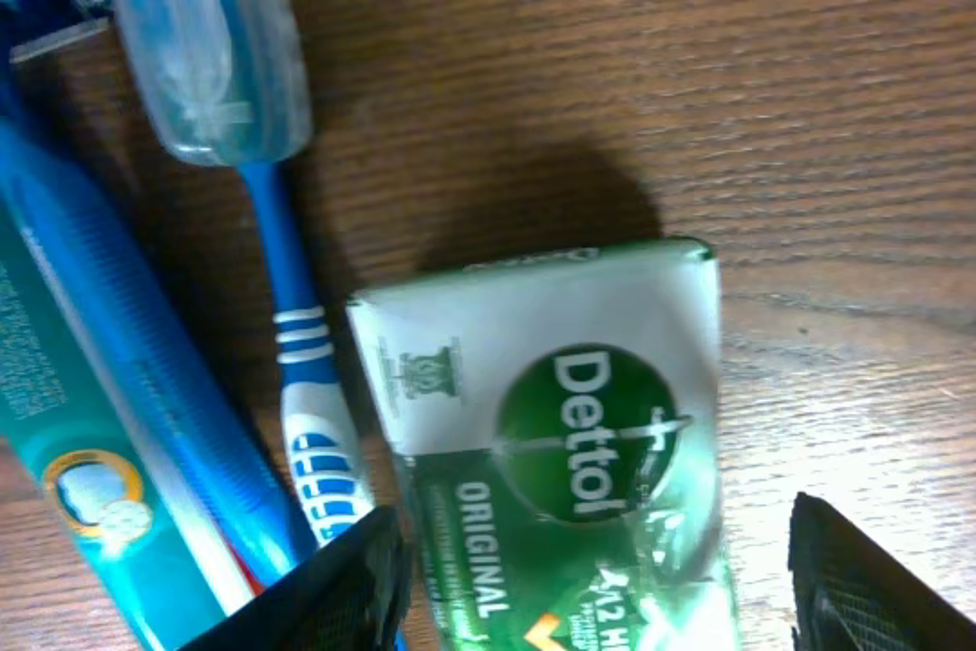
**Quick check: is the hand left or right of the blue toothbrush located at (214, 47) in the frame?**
right

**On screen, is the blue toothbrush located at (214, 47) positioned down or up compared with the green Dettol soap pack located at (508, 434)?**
up

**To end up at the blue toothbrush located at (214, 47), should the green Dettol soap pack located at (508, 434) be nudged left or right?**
left

